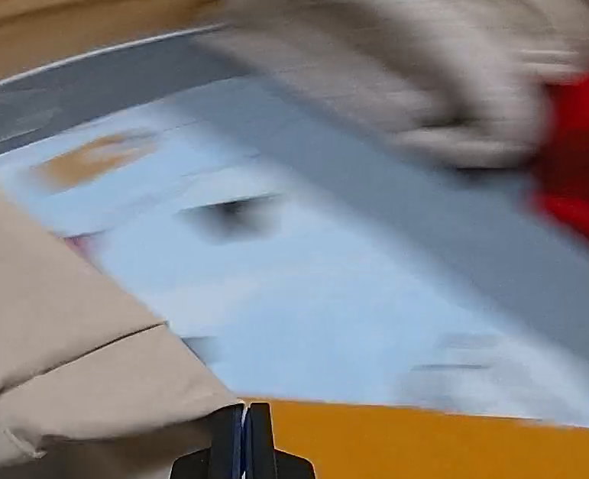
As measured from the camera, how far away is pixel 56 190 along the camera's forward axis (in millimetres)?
405

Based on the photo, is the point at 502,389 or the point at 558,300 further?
the point at 558,300

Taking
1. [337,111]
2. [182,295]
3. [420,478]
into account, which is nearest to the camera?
[420,478]

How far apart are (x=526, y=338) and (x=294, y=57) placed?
1.686 ft

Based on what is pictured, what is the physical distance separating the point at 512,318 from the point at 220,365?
28.9 cm

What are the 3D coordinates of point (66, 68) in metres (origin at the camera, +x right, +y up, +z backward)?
(-0.337, 0.271, -0.617)

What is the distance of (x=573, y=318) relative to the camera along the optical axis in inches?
17.59

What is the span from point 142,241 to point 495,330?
0.328 m

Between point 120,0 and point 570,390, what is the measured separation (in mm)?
801

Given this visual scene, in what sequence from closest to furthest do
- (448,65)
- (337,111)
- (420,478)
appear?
(420,478) → (448,65) → (337,111)

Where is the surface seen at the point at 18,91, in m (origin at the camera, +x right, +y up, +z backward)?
(-0.374, 0.218, -0.545)

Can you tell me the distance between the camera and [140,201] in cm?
41.9

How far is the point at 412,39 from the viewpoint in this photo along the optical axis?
0.553 metres

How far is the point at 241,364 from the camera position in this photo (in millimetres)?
310

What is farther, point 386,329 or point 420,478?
point 386,329

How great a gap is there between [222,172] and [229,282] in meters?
0.161

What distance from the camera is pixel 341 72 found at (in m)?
0.645

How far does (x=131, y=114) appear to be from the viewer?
544 millimetres

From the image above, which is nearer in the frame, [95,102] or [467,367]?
[467,367]

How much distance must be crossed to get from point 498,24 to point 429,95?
15.0 centimetres

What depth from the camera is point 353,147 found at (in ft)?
1.968

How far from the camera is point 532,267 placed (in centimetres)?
49.6

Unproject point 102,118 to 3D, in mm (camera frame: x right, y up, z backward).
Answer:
(-229, 153, -524)
